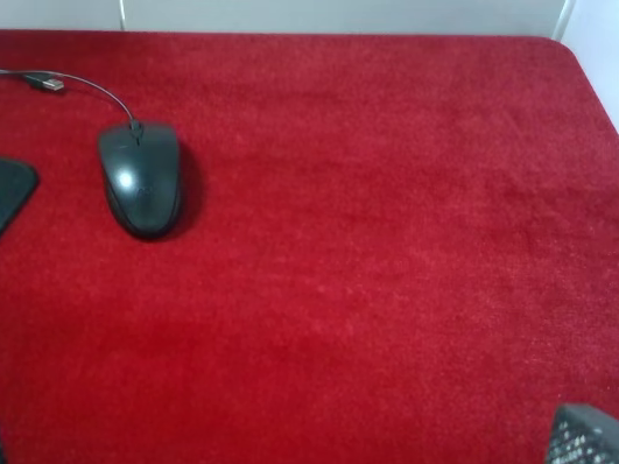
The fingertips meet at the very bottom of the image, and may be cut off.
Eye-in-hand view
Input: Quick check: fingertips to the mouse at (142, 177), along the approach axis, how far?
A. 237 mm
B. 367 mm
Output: B.
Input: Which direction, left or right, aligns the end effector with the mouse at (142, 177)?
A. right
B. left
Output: B.
